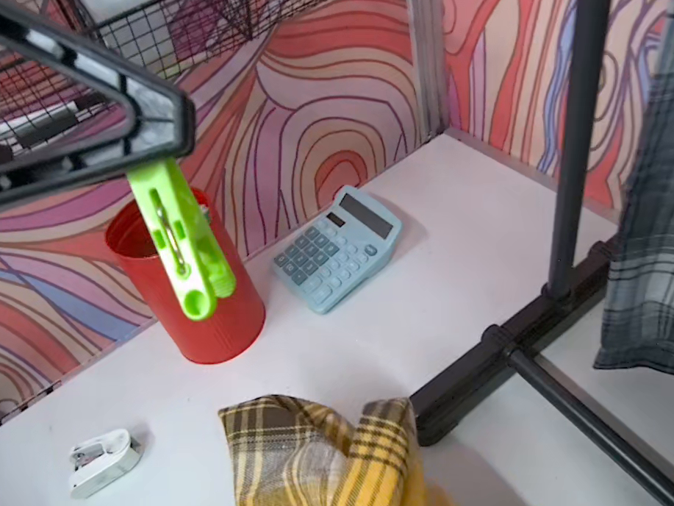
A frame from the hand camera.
Of the spot at (216, 112) and the spot at (354, 390), is the latter farther from the camera?
nope

How far away does the pale blue calculator at (339, 248) sit from the point where this was shot, in centimetres? Answer in a sentence.
From where the picture was taken, the pale blue calculator at (339, 248) is about 61.9 cm away.

what is distance of the spot at (144, 150) to the camera
Report lengths in centimetres. Answer in a sentence.
Seen from the camera, the spot at (144, 150) lies at a depth of 14.3 cm.

Which one's nearer, the spot at (346, 365) or the spot at (262, 26)? Answer in a sentence.
The spot at (346, 365) and the spot at (262, 26) differ in depth, and the closer of them is the spot at (346, 365).

Work out how far the spot at (501, 337) is from the camera's viewpoint. Report lengths in centimetres. Tell me briefly.
The spot at (501, 337) sits 46.1 cm from the camera.

Looking at this photo, what's the depth of the spot at (272, 307), in centimetres? Answer in a sentence.
The spot at (272, 307) lies at roughly 60.7 cm from the camera.

Distance between the spot at (501, 337) and the pale blue calculator at (339, 248) please
Report lengths in centimetres. Answer in a sentence.
The distance separating the spot at (501, 337) and the pale blue calculator at (339, 248) is roughly 23.6 cm.

